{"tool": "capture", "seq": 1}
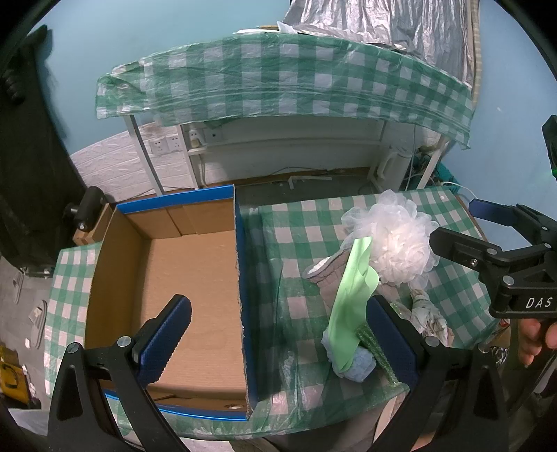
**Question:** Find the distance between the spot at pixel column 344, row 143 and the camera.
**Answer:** Maybe 899mm.

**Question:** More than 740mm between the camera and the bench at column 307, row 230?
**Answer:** no

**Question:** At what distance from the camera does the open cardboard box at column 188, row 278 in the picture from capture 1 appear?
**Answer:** 343mm.

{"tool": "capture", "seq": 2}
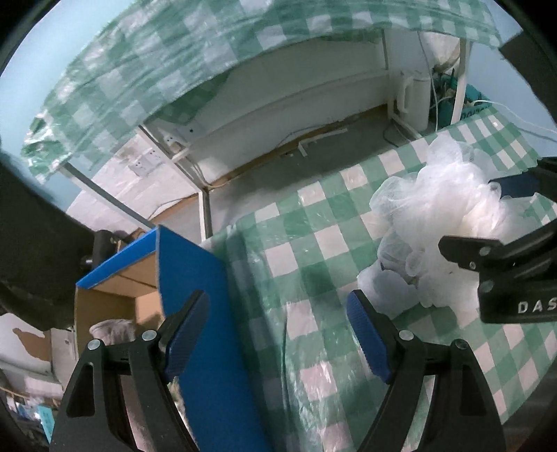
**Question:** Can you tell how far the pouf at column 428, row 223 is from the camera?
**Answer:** The pouf at column 428, row 223 sits about 133mm away.

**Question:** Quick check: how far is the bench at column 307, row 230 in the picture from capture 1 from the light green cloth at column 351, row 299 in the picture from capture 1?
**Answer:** My estimate is 186mm.

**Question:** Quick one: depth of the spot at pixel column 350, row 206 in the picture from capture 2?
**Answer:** Roughly 243mm.

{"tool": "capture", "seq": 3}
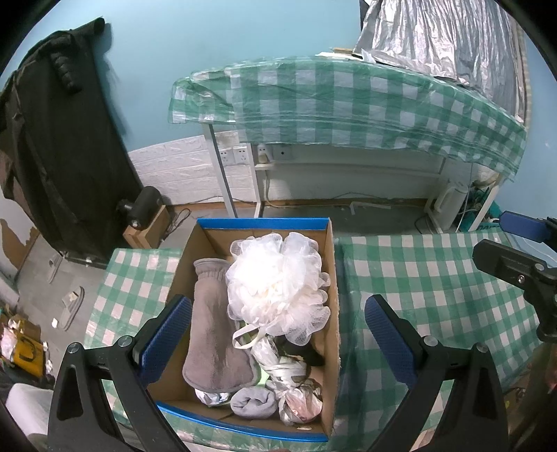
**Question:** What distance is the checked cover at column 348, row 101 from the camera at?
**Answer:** The depth is 329mm.

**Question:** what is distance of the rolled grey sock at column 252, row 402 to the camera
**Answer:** It's about 223mm away.

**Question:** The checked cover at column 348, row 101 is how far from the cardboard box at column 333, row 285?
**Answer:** The distance is about 327mm.

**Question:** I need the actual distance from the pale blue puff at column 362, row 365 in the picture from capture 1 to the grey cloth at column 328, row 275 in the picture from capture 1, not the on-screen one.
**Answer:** They're about 130mm apart.

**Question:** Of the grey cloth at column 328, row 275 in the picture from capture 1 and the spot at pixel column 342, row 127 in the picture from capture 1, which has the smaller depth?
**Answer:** The grey cloth at column 328, row 275 in the picture from capture 1 is closer.

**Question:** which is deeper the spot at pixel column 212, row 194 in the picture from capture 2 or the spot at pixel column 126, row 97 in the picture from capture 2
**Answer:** That would be the spot at pixel column 212, row 194 in the picture from capture 2.

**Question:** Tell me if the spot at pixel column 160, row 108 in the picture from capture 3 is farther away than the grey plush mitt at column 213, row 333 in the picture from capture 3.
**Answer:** yes

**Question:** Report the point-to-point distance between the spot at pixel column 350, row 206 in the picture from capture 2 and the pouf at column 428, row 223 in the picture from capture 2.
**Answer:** Approximately 116mm.

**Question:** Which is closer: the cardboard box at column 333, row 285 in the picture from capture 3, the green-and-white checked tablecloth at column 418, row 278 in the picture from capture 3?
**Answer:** The closer one is the cardboard box.

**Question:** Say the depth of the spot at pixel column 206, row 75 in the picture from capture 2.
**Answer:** That's 196mm.

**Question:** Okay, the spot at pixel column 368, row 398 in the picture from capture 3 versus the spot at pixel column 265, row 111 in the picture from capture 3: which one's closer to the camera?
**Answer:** Pretty sure it's the spot at pixel column 368, row 398 in the picture from capture 3.

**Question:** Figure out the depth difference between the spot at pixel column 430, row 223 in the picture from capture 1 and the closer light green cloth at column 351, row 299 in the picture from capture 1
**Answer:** The spot at pixel column 430, row 223 in the picture from capture 1 sits 52mm further back.

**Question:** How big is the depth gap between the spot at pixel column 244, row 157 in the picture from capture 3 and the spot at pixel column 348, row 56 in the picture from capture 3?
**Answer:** About 520mm.

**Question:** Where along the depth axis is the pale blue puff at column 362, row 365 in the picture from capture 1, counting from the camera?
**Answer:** Roughly 213mm from the viewpoint.

